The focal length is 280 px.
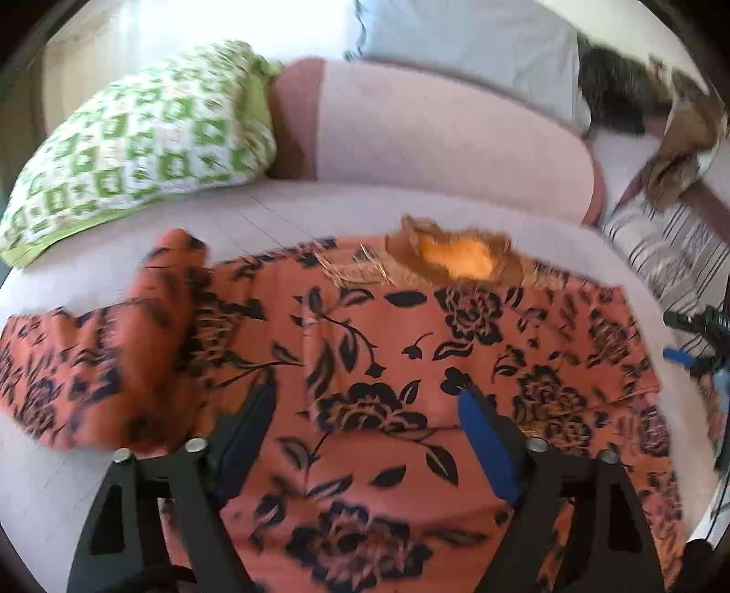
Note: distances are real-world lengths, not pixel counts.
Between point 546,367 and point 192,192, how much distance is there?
435 millimetres

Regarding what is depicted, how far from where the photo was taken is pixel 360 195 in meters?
0.36

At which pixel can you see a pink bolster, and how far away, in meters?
(434, 136), 0.376 meters

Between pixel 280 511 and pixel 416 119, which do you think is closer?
pixel 280 511

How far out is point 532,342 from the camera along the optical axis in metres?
0.21

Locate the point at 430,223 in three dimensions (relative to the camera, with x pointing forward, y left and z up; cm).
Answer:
(27.8, -6.8, 9.3)

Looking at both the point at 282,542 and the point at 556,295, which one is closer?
the point at 282,542

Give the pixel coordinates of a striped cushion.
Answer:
(671, 255)

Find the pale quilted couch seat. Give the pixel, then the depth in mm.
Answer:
[283, 214], 294 mm

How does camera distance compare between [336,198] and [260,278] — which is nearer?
[260,278]

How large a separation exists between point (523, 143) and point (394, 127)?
0.839 ft

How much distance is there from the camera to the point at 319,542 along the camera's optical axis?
0.340 ft

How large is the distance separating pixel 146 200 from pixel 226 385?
278 mm

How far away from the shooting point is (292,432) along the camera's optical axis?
5.67 inches

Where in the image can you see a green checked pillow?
[136, 136]

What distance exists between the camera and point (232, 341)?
173 millimetres

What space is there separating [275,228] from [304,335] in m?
0.14

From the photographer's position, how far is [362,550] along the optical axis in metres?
0.10

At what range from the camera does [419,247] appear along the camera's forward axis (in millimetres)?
260

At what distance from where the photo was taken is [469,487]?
0.13 m

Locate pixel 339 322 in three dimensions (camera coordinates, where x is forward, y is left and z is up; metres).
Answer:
(0.199, 0.018, -0.008)
